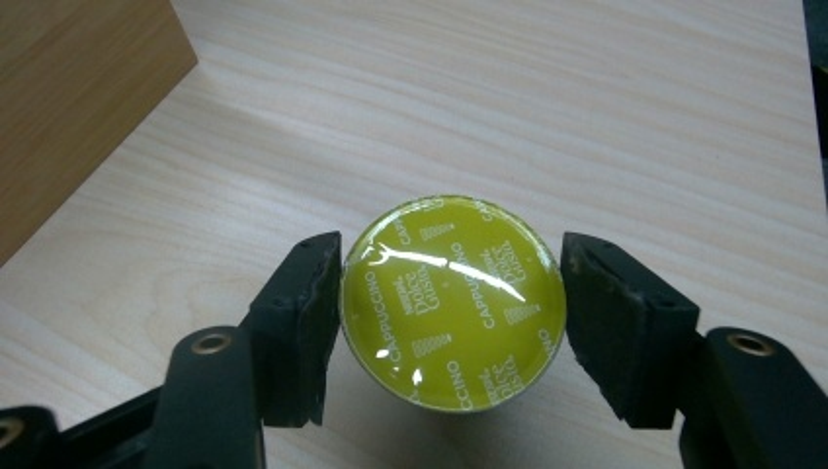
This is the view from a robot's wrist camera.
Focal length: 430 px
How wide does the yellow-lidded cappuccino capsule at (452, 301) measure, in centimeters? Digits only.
4.4
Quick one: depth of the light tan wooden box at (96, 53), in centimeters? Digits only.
14.7
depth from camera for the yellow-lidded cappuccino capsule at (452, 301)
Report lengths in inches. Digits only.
3.3
